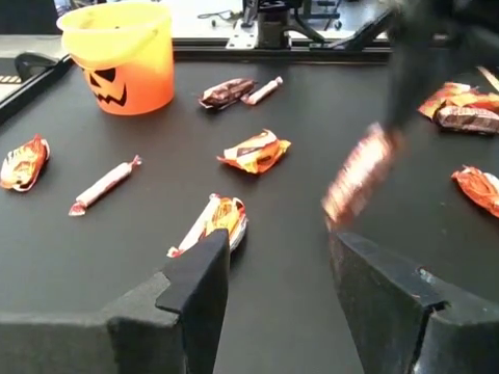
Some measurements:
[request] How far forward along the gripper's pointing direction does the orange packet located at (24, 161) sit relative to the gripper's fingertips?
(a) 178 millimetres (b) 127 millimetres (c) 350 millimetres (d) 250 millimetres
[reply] (d) 250 millimetres
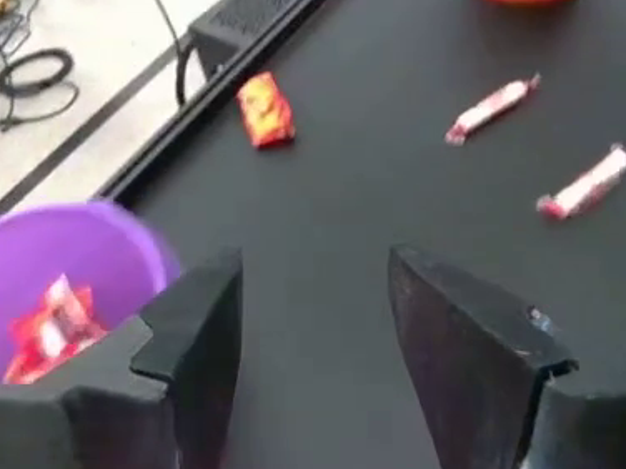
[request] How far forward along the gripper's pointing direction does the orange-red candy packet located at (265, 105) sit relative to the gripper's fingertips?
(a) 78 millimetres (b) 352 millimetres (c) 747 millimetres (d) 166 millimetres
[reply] (b) 352 millimetres
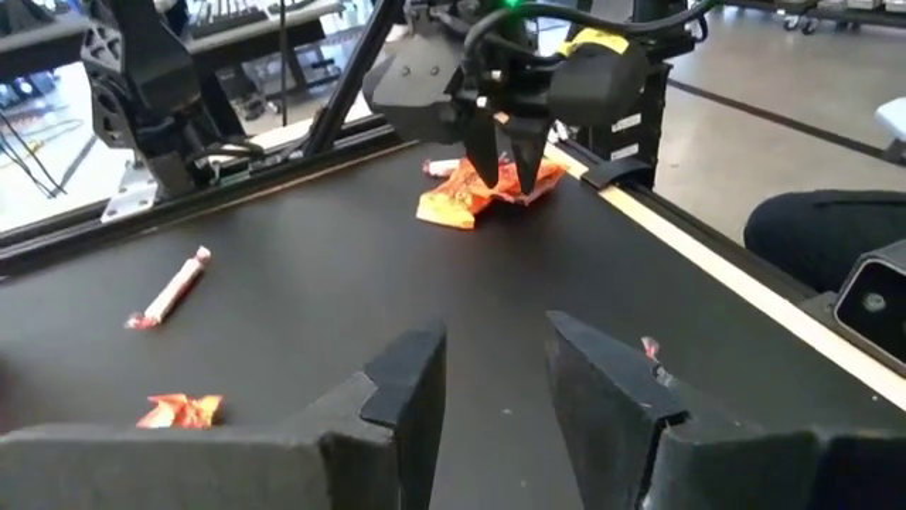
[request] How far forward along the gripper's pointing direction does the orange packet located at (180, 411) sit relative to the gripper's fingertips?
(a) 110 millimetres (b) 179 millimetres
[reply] (a) 110 millimetres
